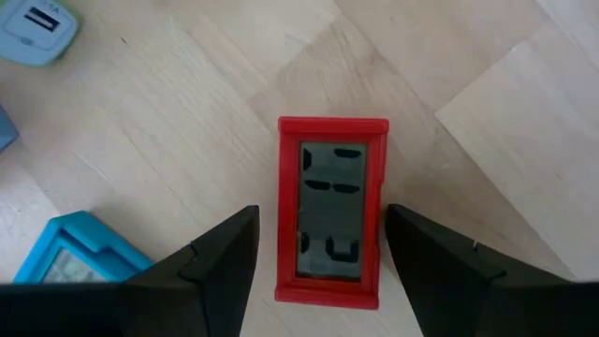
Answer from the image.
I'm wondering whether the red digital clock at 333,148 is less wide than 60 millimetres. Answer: Yes
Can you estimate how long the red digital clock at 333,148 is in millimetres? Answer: Approx. 60 millimetres
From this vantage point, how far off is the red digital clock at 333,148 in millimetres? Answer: Approx. 96 millimetres
